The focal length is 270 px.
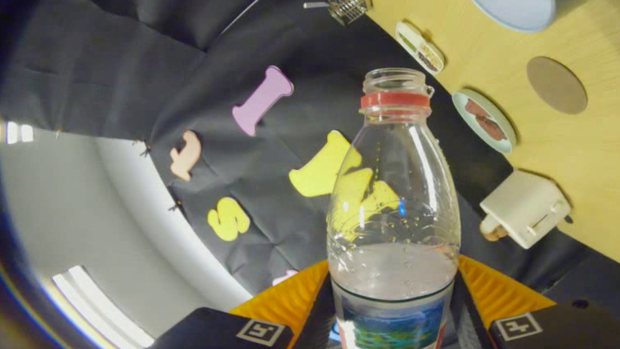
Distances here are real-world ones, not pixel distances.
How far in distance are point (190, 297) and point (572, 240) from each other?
2309mm

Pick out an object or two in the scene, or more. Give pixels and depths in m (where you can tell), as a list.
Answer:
- round brown coaster (557, 84): 0.199 m
- small oval dish (419, 47): 0.498 m
- cream boxy container (524, 209): 0.420 m
- red neck ring (395, 100)

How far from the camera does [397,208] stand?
0.309ft

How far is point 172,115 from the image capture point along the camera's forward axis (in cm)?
129.4

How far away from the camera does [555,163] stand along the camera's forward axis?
0.35 meters

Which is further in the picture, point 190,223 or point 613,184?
point 190,223

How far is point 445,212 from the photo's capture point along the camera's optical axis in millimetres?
94

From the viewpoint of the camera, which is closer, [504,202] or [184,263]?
[504,202]

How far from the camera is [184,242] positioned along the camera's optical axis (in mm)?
1615

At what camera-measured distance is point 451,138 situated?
0.71 meters

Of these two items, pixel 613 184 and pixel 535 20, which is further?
pixel 613 184

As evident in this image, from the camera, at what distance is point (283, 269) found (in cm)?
116.4

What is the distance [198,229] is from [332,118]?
104.1cm

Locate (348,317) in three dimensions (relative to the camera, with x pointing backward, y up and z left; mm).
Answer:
(-105, -75, -12)

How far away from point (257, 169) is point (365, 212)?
103.2cm

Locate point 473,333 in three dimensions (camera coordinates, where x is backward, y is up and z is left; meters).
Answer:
(-0.065, -0.068, -0.050)

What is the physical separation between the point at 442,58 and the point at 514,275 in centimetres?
87.1

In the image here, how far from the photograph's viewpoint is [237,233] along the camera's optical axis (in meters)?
1.25
